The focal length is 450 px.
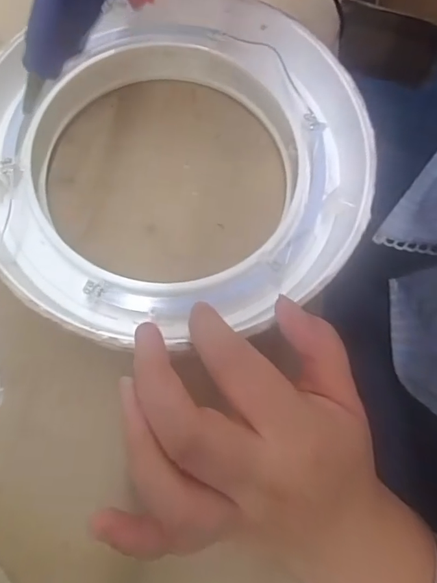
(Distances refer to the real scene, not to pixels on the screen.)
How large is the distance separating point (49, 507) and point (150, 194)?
6.78 inches

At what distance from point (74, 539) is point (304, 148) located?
0.230m

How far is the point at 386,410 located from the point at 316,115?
223mm

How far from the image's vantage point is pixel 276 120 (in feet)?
0.965

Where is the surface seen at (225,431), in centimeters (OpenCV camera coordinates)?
(0.0, 4.4, 18.0)

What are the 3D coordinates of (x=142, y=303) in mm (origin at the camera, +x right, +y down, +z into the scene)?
(-40, 2, 232)

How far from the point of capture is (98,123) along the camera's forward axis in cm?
28.3

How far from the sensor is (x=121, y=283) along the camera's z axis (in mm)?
234

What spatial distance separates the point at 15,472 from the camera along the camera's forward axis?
0.827 feet

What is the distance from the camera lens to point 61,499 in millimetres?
252

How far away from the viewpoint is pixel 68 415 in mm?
259

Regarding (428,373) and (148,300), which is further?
(428,373)

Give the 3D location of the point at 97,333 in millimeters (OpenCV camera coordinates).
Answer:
(-55, 15, 205)

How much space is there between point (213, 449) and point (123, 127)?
0.667ft

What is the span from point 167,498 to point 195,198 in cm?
17.2

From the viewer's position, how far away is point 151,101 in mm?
289

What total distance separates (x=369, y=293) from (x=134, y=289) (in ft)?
0.853

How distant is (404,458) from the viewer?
13.96 inches

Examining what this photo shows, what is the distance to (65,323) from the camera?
0.206 meters
